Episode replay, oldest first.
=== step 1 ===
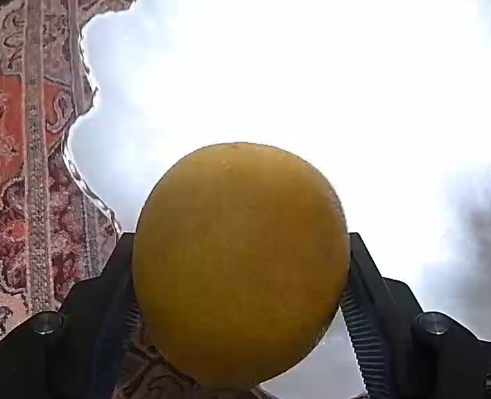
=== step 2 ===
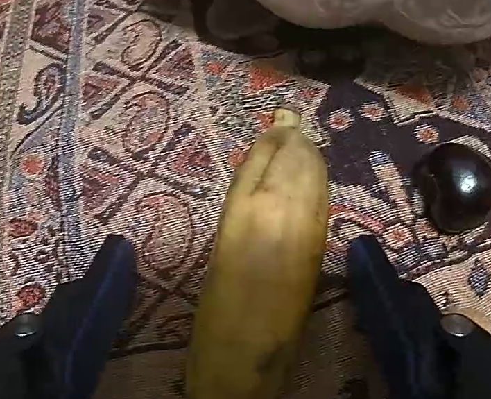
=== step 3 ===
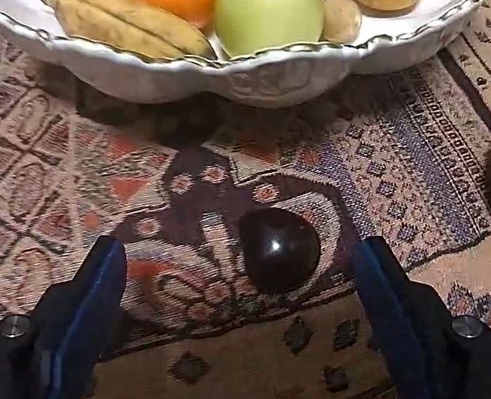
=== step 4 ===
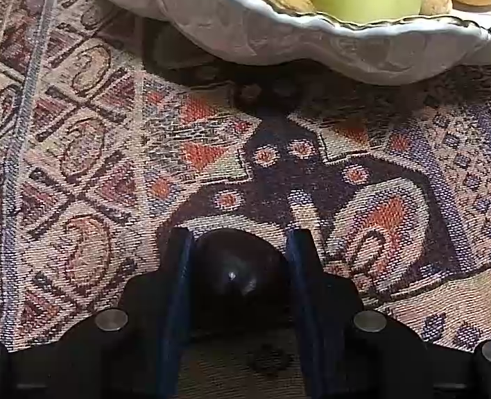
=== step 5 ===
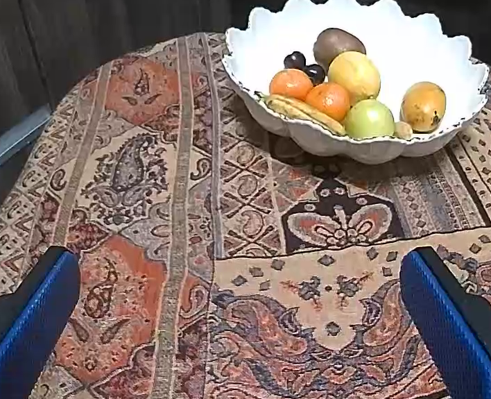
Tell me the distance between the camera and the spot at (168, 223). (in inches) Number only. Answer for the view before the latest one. 6
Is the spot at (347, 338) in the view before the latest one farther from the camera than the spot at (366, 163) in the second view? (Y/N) N.
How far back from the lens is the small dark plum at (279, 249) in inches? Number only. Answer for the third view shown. 5
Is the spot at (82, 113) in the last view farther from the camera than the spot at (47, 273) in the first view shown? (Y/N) Y.
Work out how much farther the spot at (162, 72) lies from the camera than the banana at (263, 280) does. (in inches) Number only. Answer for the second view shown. 2
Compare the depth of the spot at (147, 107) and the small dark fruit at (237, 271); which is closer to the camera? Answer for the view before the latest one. small dark fruit at (237, 271)
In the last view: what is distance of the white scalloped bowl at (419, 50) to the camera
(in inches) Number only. 18
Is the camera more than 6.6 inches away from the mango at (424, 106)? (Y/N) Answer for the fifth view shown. Y.
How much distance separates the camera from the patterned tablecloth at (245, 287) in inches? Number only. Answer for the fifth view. 12
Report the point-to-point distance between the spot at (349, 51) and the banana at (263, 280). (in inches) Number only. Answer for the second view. 4
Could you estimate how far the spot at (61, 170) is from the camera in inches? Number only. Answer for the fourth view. 6
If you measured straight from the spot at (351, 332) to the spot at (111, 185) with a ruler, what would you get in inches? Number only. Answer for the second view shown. 3
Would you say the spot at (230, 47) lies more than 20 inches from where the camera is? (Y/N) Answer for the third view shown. N.
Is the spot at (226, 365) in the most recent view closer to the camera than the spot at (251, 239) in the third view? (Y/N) N.
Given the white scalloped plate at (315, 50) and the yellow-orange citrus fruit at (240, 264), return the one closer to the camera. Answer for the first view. yellow-orange citrus fruit
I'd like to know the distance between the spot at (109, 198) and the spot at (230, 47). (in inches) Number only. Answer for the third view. 3
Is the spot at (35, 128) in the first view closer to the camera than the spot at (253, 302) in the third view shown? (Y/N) N.
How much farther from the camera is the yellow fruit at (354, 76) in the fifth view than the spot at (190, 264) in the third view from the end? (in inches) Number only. 10
